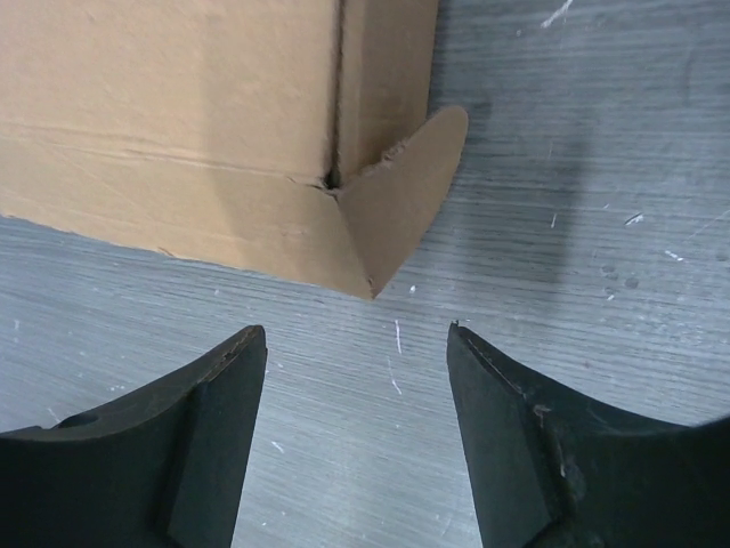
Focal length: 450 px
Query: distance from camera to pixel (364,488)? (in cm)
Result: 24.3 centimetres
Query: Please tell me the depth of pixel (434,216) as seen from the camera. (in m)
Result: 0.180 metres
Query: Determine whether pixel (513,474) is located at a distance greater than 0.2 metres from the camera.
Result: no
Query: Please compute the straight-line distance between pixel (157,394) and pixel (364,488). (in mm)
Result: 184 millimetres
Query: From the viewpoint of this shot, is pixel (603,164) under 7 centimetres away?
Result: no
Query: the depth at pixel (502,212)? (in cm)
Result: 16.9 centimetres
